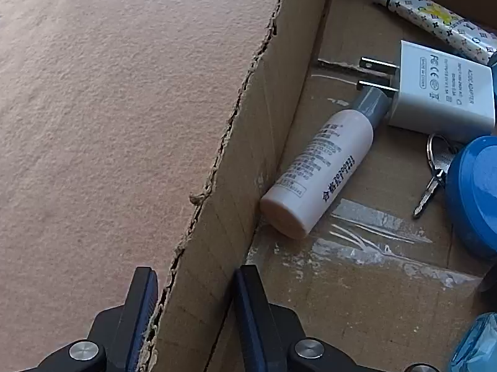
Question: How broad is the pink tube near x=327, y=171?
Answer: 0.020 m

